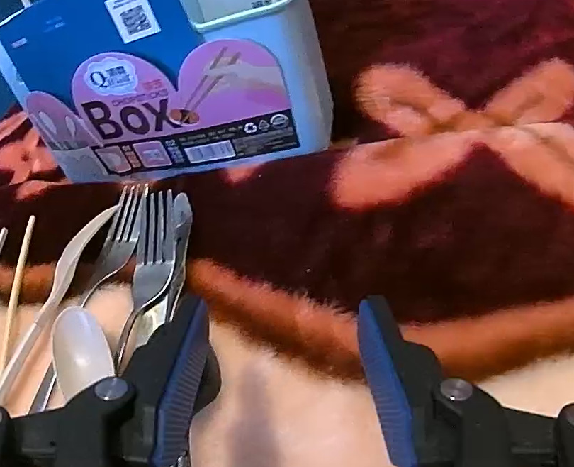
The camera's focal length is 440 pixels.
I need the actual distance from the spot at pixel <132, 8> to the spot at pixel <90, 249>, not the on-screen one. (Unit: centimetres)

The distance is about 12.6 centimetres.

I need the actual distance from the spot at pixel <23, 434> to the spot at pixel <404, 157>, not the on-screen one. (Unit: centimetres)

The distance is about 18.2 centimetres.

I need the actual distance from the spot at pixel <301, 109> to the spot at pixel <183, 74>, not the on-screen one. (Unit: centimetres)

The distance is about 6.0 centimetres.

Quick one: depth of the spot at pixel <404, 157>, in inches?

It's about 7.7 inches away.

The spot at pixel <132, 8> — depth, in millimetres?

About 166 millimetres.

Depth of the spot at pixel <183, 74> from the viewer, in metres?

It's about 0.191 metres away.

